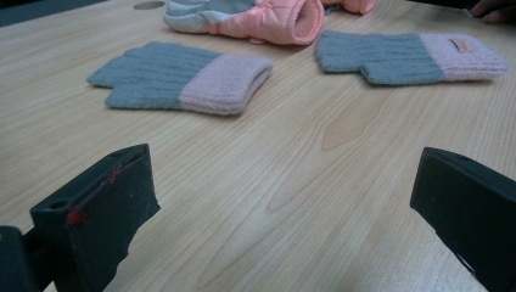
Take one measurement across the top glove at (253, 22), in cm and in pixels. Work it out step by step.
Physical span ≈ 18.9 cm
Opposite edges: (166, 22), (321, 22)
Span in pixels = 321 − 166 = 155 px
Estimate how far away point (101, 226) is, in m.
0.065
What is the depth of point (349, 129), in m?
0.191
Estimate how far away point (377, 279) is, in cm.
11.6
